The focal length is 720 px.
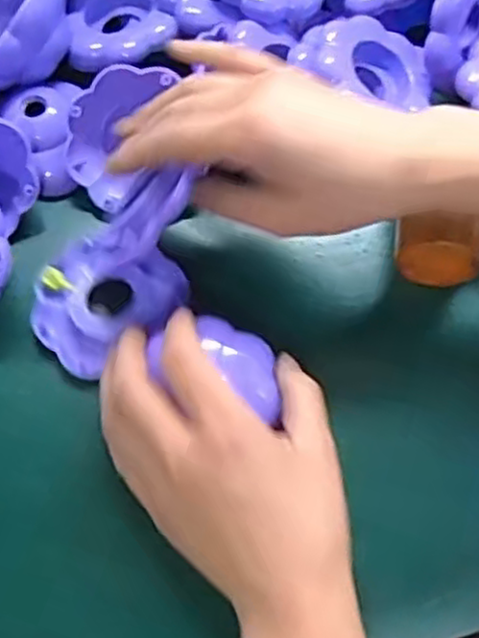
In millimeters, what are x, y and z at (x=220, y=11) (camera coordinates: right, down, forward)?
(-13, -194, 449)

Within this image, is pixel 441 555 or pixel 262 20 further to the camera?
pixel 262 20

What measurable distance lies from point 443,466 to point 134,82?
0.28 metres

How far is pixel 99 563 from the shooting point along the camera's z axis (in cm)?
36.6

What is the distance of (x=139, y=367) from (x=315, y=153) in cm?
13.1

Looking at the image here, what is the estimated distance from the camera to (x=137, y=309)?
0.40 metres

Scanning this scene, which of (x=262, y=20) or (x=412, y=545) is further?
(x=262, y=20)

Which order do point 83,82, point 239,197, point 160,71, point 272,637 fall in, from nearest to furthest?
point 272,637 → point 239,197 → point 160,71 → point 83,82

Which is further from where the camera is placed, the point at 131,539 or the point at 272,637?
the point at 131,539

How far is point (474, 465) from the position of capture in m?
0.41

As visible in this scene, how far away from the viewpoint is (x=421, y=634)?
0.35 m

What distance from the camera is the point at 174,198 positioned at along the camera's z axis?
1.126ft

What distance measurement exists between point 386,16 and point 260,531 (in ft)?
1.11

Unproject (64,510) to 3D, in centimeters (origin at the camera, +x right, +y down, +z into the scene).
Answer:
(-9.2, 10.1, 37.5)

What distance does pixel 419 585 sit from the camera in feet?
1.22

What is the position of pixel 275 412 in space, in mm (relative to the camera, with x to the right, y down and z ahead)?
(17, 46, 361)

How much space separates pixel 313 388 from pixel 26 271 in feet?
0.61

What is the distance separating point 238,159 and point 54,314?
143mm

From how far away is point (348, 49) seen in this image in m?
0.44

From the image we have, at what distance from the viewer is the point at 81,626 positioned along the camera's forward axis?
13.90 inches

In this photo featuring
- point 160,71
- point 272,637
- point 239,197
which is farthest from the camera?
point 160,71

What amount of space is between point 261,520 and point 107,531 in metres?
0.10

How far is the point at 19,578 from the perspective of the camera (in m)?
0.36
